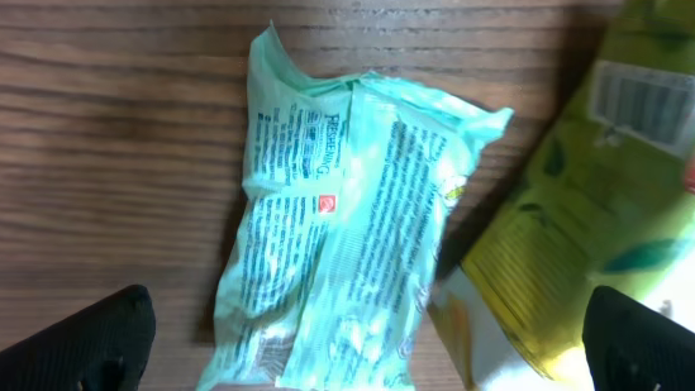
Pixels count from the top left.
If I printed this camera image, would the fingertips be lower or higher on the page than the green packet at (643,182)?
lower
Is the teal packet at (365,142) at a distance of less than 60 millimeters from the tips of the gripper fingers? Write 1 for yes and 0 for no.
1
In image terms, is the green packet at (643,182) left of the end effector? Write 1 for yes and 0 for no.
0
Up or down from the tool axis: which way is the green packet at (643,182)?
up
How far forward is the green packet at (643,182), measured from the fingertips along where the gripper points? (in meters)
~0.021 meters
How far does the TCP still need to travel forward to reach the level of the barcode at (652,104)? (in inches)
~1.2 inches
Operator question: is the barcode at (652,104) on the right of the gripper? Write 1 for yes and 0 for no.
1
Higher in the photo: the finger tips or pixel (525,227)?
pixel (525,227)
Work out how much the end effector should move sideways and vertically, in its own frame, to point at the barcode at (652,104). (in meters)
0.076 meters right and 0.040 meters up
